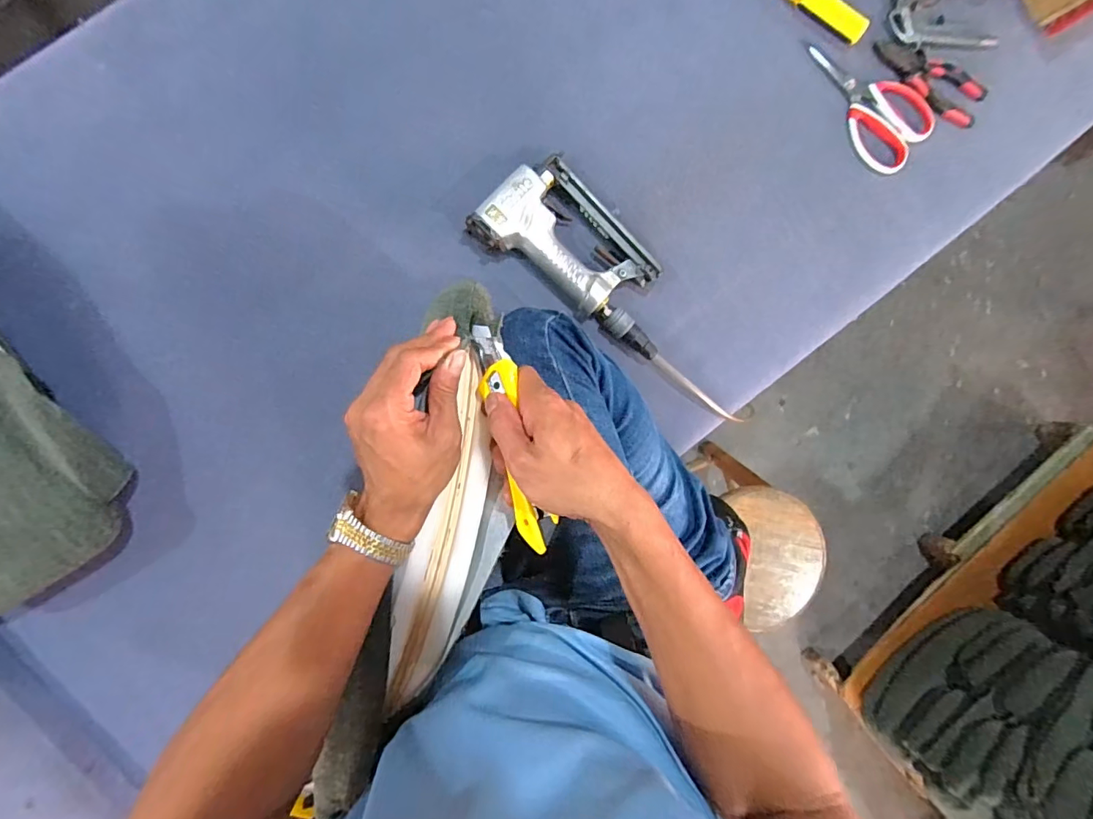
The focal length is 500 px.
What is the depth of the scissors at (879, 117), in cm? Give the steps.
Edge pixels: (813, 44), (873, 172)
Actual size across the line of sight ~ 16.9 cm
Size in the image = sqrt((873 - 813)**2 + (172 - 44)**2) = 141 px
Distance from the camera = focal length * actual size / size in the image = 500 * 16.9 / 141 = 59.9 cm
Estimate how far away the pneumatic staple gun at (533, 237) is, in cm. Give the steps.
Edge pixels: (467, 215), (656, 355)
Actual size across the line of sight ~ 26.6 cm
Size in the image = sqrt((656 - 467)**2 + (355 - 215)**2) = 235 px
Distance from the camera = focal length * actual size / size in the image = 500 * 26.6 / 235 = 56.6 cm
